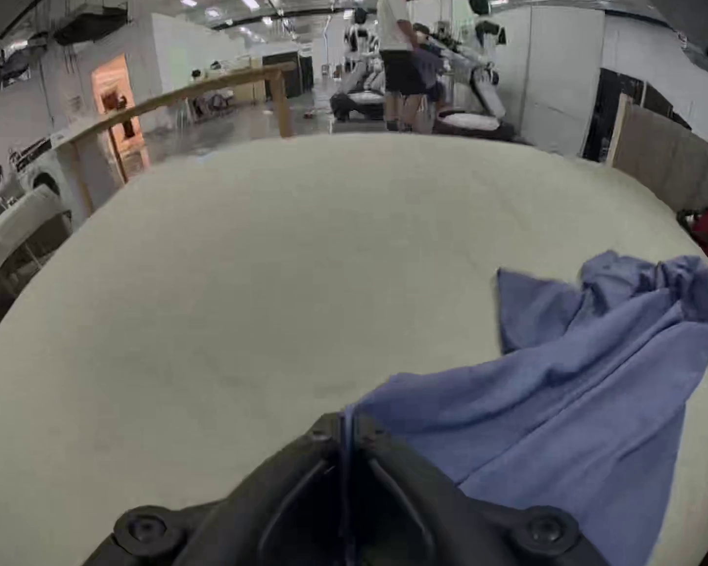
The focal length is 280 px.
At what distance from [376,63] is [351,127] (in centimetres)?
90.9

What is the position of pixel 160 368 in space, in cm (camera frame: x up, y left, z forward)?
(-8.0, 18.3, 21.4)

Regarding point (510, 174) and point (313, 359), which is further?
point (510, 174)

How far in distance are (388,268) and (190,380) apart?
0.766 feet

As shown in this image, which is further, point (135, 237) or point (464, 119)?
point (464, 119)

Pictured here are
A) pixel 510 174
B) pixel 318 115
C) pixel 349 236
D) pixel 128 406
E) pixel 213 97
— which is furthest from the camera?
pixel 213 97

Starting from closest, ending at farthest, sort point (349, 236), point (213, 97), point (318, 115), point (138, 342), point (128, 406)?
point (128, 406) < point (138, 342) < point (349, 236) < point (318, 115) < point (213, 97)

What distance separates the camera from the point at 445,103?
2.663 meters

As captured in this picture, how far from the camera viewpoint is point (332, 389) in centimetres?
20.5

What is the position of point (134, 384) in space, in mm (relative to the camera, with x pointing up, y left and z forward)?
(-95, 210, 199)

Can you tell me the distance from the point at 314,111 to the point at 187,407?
14.494 ft

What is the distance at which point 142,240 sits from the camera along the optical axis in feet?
1.323

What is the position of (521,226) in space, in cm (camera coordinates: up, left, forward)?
(9.1, -26.5, 38.6)

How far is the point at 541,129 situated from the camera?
2326mm

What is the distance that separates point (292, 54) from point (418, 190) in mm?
8023

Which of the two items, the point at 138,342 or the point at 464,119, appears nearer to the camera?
the point at 138,342

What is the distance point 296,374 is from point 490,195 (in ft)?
1.523

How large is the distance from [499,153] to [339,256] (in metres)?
0.713

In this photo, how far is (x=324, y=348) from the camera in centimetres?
23.3

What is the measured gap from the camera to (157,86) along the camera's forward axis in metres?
4.068

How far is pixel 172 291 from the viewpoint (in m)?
0.296

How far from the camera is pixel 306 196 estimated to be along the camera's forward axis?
0.462 meters

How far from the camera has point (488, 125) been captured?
1967 millimetres
